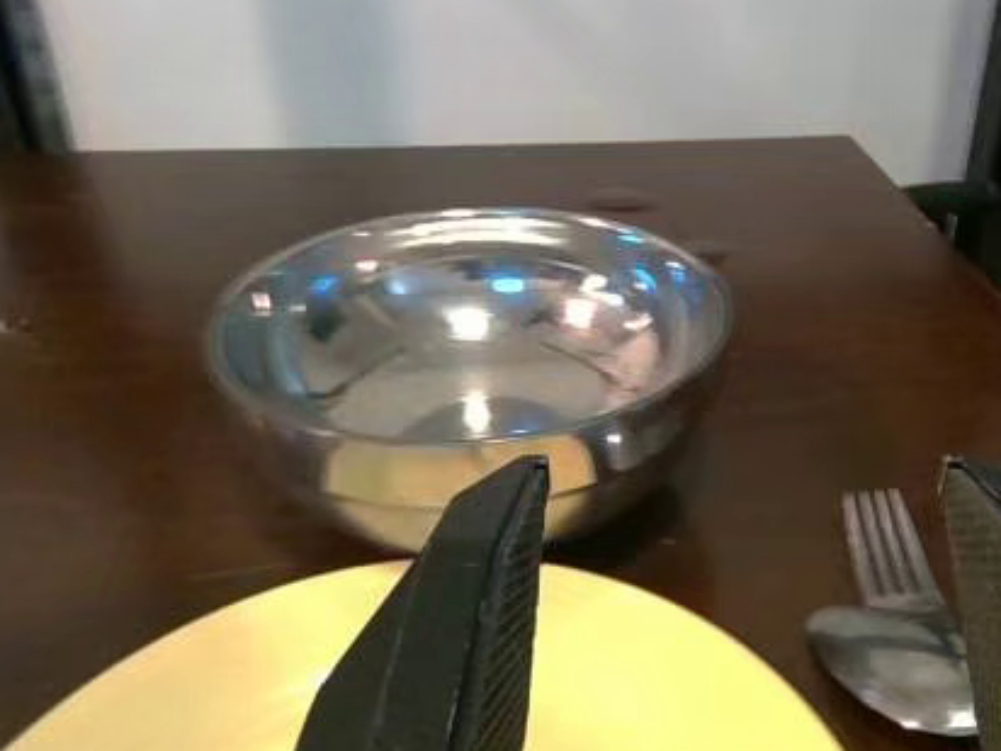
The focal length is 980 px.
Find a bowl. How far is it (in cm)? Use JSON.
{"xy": [406, 353], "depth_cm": 33.9}
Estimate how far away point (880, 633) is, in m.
0.271
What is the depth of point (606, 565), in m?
0.299
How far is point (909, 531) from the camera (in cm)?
31.4
